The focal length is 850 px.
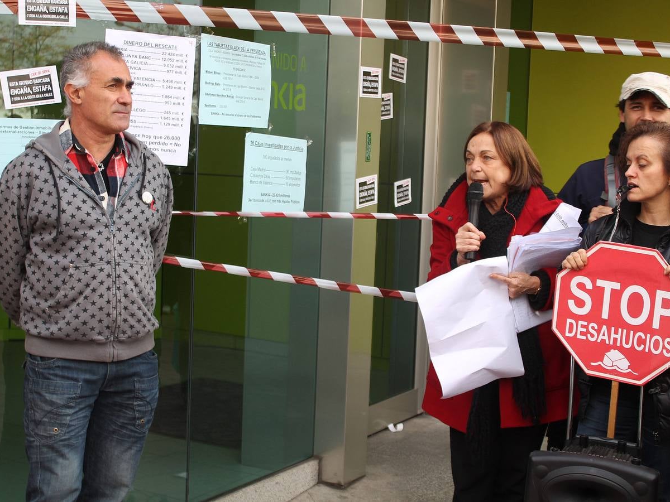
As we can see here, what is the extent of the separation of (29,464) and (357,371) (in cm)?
214

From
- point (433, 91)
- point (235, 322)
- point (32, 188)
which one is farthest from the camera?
point (433, 91)

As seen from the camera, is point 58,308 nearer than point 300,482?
Yes

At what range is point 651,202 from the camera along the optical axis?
299cm

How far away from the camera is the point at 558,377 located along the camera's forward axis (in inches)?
124

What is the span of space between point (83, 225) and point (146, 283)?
0.96 feet

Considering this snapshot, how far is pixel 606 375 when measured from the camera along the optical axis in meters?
2.83

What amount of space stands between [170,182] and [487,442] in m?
1.48

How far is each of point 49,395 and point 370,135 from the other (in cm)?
251

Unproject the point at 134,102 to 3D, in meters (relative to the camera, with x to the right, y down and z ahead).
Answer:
(-0.78, -0.58, 3.28)

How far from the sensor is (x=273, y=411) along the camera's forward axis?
4295 mm

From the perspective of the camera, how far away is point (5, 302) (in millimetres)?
2687

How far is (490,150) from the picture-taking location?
3170mm

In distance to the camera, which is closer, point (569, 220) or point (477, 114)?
point (569, 220)

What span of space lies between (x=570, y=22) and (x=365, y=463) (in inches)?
179

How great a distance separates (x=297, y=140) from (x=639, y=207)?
5.88 feet

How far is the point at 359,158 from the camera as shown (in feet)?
14.7

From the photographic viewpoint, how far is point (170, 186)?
295cm

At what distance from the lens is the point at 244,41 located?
385cm

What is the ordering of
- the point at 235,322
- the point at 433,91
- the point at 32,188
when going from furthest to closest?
the point at 433,91
the point at 235,322
the point at 32,188

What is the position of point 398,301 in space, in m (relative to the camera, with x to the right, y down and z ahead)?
(0.43, 0.34, 5.77)

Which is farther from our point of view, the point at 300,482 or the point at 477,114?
the point at 477,114

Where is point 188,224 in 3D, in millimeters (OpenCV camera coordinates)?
(-637, -116, 3697)
